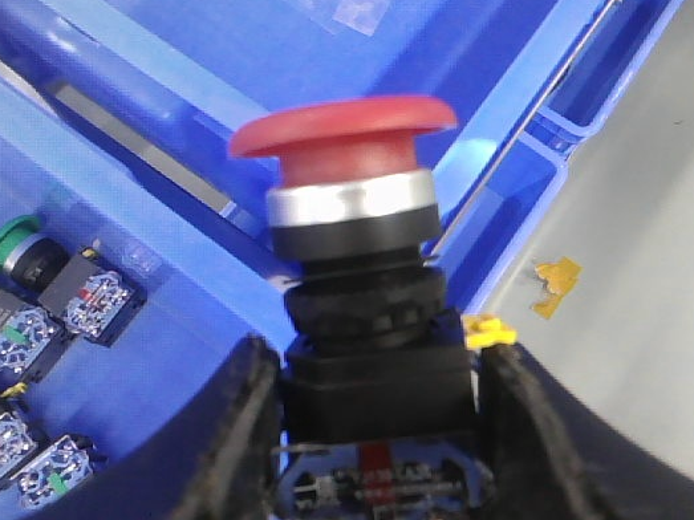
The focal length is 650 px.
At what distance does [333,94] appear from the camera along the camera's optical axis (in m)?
0.42

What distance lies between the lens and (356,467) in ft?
0.34

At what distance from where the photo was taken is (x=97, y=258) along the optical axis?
356mm

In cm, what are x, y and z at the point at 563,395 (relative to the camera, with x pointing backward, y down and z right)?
(-9.4, 2.0, 3.1)

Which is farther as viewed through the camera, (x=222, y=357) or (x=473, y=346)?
(x=222, y=357)

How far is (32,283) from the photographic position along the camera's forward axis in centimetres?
34.8

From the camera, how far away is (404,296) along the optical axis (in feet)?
0.34

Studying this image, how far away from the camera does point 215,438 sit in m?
0.08

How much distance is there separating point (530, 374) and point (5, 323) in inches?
12.27

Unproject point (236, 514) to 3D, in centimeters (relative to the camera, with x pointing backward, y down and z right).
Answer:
(-8.9, 3.4, -1.5)

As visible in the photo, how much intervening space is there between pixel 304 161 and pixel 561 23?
0.661 ft

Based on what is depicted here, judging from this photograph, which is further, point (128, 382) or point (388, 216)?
point (128, 382)

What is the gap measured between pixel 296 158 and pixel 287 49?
0.35 metres

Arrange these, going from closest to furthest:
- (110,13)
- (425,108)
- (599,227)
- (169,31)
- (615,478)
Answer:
(615,478) → (425,108) → (110,13) → (169,31) → (599,227)

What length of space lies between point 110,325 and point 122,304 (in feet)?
0.04

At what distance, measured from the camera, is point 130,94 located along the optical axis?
0.882 feet

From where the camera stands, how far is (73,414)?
358mm

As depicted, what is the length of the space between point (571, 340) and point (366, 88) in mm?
708

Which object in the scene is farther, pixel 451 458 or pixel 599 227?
pixel 599 227

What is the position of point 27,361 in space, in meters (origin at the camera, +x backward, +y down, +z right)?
(-0.338, 0.050, -0.160)

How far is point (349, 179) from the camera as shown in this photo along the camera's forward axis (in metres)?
0.10

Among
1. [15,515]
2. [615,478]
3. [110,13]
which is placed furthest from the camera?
[15,515]
